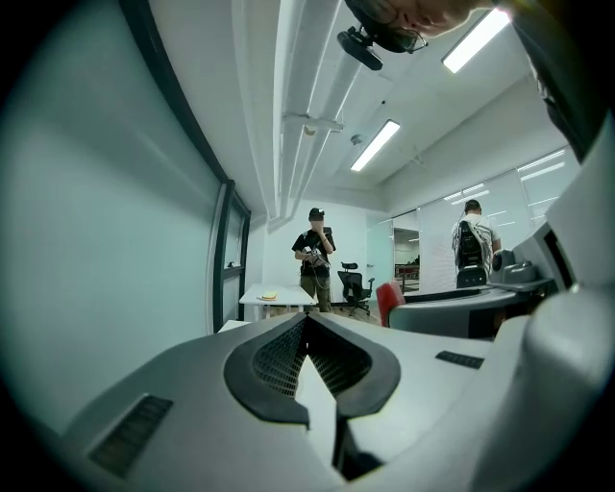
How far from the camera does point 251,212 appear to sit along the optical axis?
2135mm

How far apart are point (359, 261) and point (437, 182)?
2.52 metres

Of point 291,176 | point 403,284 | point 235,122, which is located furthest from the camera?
point 403,284

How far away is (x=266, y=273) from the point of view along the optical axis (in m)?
3.07

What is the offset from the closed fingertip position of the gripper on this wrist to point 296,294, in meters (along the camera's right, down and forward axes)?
(-0.121, 0.437, 1.244)

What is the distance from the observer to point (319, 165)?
128.33 inches

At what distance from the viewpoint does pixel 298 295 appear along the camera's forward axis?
1335 millimetres

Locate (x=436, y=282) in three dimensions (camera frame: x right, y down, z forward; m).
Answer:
(2.653, 0.796, 2.389)

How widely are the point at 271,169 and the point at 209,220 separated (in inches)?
31.81

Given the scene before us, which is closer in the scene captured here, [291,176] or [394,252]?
[291,176]

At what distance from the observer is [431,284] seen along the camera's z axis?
2.49 meters

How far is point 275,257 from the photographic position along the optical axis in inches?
124.00

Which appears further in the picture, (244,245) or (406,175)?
(406,175)

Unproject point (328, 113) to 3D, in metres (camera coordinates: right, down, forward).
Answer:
(0.127, -0.829, 0.745)

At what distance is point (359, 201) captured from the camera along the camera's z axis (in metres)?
3.71

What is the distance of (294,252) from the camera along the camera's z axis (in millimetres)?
3228

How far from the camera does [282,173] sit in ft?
4.81

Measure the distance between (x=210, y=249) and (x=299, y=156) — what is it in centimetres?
271.0

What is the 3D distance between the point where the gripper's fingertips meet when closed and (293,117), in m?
1.08

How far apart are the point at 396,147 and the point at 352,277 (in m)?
2.87

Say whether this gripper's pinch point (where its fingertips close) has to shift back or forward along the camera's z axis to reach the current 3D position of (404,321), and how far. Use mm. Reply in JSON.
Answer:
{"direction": "back", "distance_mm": 24}

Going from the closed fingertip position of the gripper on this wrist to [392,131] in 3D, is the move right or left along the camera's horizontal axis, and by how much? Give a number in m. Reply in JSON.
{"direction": "right", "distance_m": 1.138}

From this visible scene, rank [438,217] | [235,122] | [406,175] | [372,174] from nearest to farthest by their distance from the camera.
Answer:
[235,122], [438,217], [406,175], [372,174]

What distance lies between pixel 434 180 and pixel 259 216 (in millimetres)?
3546

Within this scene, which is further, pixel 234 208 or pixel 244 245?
pixel 244 245

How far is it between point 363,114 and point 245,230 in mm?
2635

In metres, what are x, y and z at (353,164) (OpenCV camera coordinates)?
(0.838, -1.475, 2.469)
